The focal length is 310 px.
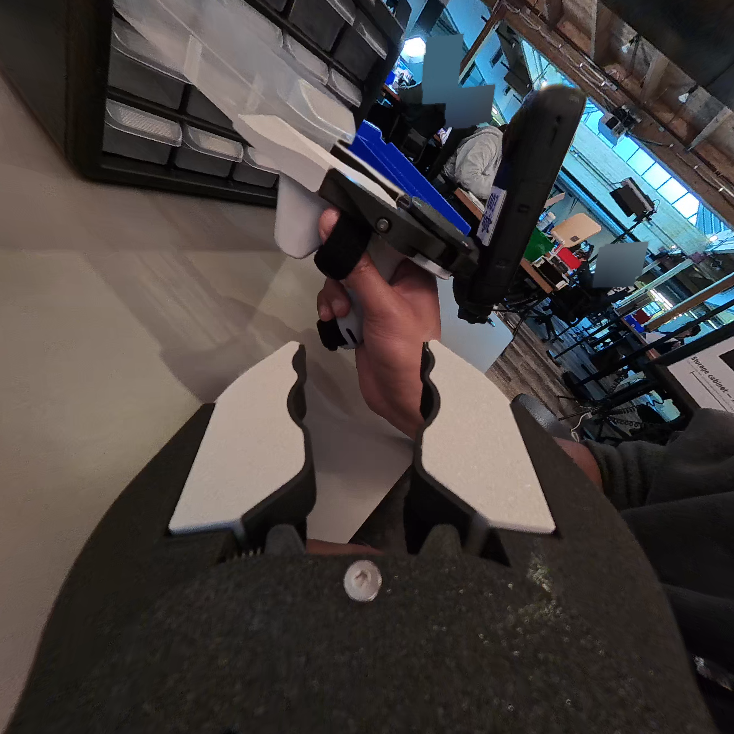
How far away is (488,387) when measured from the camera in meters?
0.097

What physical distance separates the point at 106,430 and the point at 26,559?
0.183 feet

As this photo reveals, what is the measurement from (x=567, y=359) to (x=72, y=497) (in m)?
4.920

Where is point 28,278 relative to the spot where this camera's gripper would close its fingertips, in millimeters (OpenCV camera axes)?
(-190, -40, 31)

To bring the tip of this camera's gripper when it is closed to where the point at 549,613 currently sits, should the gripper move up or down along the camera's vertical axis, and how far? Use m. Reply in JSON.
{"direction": "down", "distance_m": 0.046}

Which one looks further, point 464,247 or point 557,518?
point 464,247

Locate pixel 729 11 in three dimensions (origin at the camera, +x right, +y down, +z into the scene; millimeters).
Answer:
(2984, -2927, 2534)

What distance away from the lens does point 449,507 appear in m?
0.066

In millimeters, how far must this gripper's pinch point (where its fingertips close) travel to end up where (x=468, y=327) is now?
467

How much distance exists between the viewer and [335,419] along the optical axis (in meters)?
0.248

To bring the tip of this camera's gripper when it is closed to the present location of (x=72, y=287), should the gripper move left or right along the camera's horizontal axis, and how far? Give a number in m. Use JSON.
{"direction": "left", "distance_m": 0.176}

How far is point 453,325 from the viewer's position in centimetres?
52.8

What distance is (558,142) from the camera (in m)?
0.154

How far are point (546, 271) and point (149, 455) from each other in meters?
1.902

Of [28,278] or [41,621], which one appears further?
[28,278]

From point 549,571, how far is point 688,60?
4923mm

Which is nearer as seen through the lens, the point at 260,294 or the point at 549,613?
the point at 549,613

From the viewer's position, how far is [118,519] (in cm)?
6.1

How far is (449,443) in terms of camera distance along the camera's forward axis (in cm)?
7.8

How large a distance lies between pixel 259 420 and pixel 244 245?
279 mm

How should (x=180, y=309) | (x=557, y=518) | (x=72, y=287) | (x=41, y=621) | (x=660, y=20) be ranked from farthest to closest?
(x=660, y=20)
(x=180, y=309)
(x=72, y=287)
(x=41, y=621)
(x=557, y=518)

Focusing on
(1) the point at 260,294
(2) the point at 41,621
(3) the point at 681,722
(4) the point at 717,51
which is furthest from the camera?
(4) the point at 717,51

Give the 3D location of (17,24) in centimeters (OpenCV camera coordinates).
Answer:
(-23.6, -23.1, 20.8)

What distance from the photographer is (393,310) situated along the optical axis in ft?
0.630

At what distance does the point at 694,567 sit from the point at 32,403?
39.5 cm

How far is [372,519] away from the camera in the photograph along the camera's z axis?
221 millimetres

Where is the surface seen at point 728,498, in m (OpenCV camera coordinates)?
(0.248, 0.091, 0.212)
